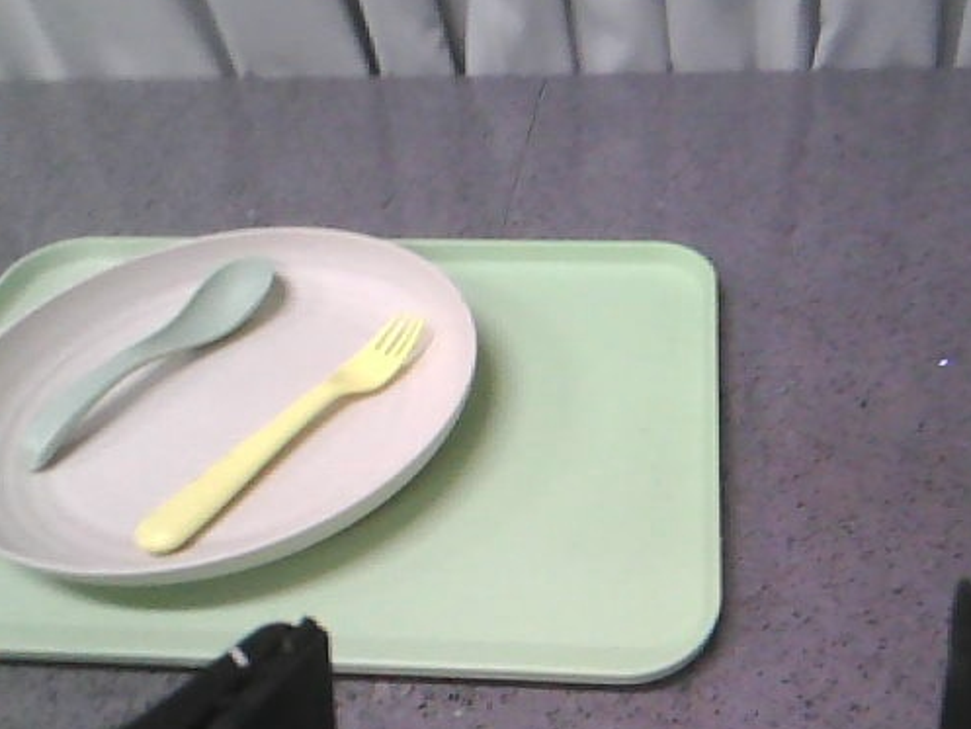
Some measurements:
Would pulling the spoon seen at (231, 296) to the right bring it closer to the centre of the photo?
yes

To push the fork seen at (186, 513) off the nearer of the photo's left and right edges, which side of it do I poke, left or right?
right

